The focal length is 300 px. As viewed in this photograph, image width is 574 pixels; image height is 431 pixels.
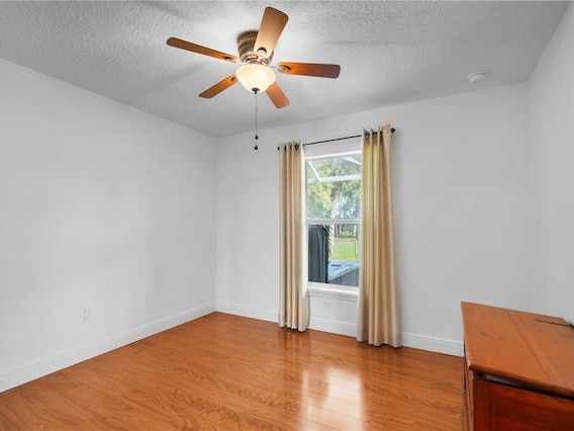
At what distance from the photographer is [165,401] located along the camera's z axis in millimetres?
2191

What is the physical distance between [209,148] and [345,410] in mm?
3666

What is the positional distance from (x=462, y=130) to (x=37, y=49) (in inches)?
145

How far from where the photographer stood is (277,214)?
13.1 ft

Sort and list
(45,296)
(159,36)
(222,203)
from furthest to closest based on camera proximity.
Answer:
(222,203)
(45,296)
(159,36)

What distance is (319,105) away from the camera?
3.26 metres

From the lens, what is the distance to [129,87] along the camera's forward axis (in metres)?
2.84

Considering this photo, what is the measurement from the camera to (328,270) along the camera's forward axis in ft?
12.4

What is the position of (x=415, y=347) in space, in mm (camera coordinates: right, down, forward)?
(1348, 1376, 3069)

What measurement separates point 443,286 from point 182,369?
2621 millimetres

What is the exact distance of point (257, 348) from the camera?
309 centimetres

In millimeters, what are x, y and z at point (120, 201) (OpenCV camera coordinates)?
(-1790, -148, 3218)

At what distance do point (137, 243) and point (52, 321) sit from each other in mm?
1053

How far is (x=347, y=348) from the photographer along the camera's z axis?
3081 millimetres

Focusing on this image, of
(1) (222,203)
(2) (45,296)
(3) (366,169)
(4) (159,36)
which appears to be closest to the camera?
(4) (159,36)

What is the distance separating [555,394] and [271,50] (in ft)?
6.79

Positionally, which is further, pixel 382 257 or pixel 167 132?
pixel 167 132

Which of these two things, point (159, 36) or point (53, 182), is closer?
point (159, 36)

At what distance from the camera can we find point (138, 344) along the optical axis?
3.23 m

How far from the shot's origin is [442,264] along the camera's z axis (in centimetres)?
299

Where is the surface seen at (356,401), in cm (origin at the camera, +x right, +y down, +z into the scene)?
(51, 136, 216)

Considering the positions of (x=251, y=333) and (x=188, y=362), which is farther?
(x=251, y=333)

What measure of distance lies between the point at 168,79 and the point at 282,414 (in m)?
2.85
